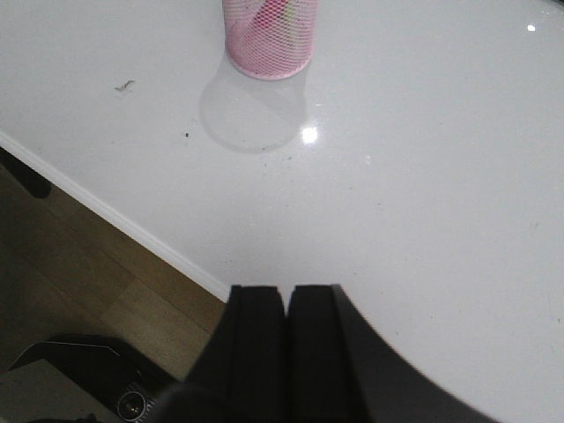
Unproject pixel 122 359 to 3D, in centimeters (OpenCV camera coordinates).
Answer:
(-34.3, 34.9, 96.1)

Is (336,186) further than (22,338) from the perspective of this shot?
No

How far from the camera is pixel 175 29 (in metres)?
0.409

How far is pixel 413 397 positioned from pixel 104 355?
3.354 ft

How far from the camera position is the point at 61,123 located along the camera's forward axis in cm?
36.2

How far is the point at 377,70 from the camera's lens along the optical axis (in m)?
0.398

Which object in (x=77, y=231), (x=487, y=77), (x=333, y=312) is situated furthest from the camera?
(x=77, y=231)

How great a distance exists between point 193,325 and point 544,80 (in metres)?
0.890

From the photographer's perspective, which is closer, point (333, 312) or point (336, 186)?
point (333, 312)

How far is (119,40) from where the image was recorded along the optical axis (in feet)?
1.313

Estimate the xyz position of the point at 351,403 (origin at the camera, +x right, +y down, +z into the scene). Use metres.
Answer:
(0.013, 0.035, 0.076)

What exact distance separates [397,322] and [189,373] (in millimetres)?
251

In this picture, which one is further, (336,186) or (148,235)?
(336,186)

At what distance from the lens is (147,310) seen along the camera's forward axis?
1059mm

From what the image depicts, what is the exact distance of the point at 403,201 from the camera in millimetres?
345

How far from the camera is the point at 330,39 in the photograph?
16.20 inches

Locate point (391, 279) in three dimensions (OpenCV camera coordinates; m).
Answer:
(0.082, 0.057, 0.318)

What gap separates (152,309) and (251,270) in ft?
2.710

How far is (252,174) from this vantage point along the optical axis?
13.77 inches

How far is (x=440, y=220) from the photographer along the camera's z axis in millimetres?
339

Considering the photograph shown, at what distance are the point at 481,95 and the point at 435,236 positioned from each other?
0.147 m

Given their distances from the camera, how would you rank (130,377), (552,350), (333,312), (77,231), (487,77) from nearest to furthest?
(333,312)
(552,350)
(487,77)
(130,377)
(77,231)

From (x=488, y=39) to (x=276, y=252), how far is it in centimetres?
29.6
